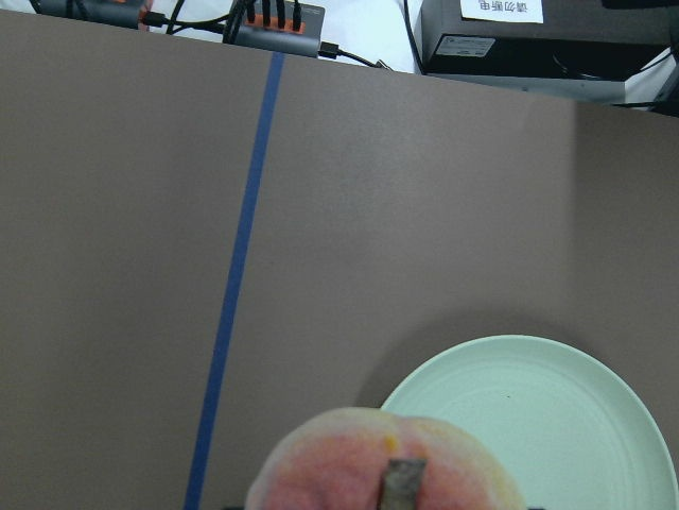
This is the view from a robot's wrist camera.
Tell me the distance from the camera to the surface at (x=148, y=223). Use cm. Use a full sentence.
From the lens, the surface at (x=148, y=223) is about 36.4 cm away.
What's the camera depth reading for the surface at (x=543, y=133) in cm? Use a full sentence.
Relative to the camera, the surface at (x=543, y=133) sits at a depth of 40.6 cm.
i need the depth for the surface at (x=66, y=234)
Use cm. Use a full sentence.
From the viewpoint of this photo, the surface at (x=66, y=234) is 35.7 cm away.
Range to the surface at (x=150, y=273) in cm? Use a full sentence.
The picture puts the surface at (x=150, y=273) at a depth of 35.8 cm.
